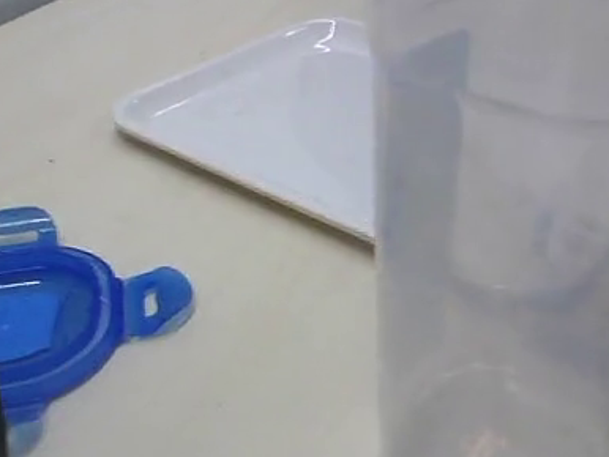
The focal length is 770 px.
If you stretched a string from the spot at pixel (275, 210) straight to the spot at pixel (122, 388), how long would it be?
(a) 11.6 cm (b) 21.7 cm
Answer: (a) 11.6 cm
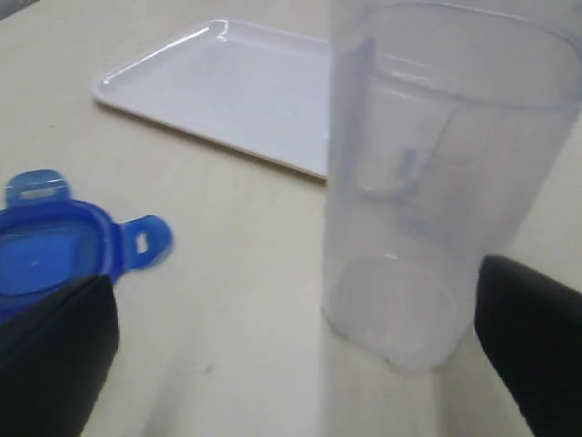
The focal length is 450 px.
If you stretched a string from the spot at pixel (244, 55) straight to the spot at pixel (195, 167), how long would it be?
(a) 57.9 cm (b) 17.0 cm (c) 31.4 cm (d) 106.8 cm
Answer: (b) 17.0 cm
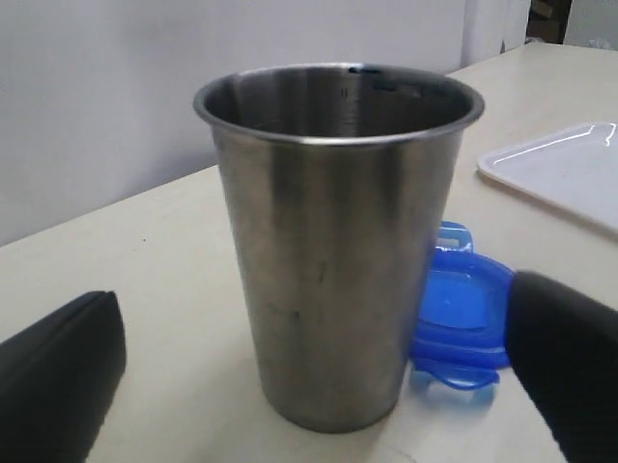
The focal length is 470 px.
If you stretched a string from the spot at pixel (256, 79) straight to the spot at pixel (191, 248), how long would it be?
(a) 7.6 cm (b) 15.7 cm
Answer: (b) 15.7 cm
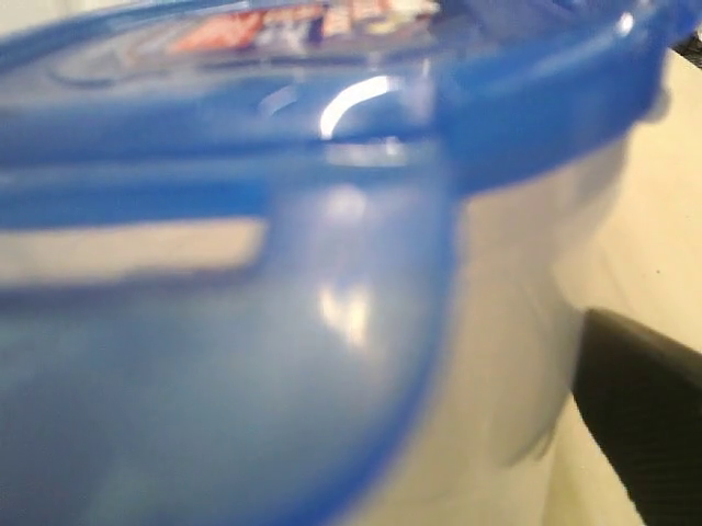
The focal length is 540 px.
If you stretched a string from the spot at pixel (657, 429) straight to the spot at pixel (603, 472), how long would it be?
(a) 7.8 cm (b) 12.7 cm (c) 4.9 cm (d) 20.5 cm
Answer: (b) 12.7 cm
